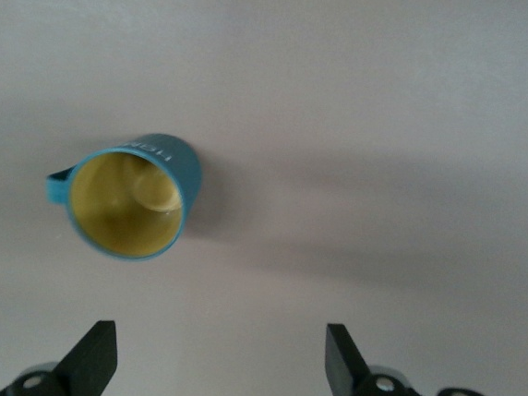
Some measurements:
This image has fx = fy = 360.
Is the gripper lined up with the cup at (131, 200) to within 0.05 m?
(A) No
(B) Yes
(A)
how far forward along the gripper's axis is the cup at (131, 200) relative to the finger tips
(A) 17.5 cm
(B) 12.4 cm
(A)
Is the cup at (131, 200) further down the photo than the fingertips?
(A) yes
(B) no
(B)
